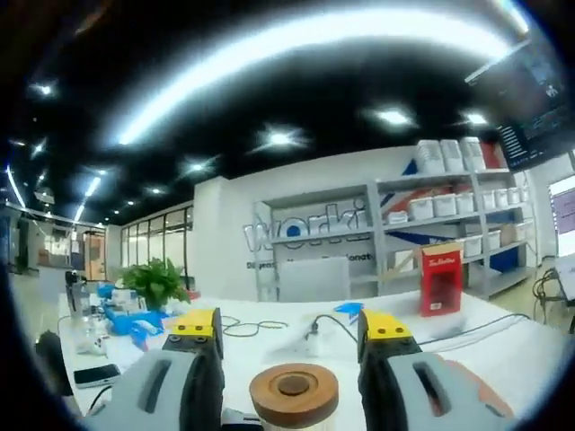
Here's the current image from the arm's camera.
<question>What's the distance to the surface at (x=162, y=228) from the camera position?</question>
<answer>4.20m</answer>
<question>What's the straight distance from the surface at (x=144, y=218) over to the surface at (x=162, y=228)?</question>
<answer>1.26m</answer>
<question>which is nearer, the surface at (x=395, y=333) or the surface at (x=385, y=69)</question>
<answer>The surface at (x=395, y=333)</answer>
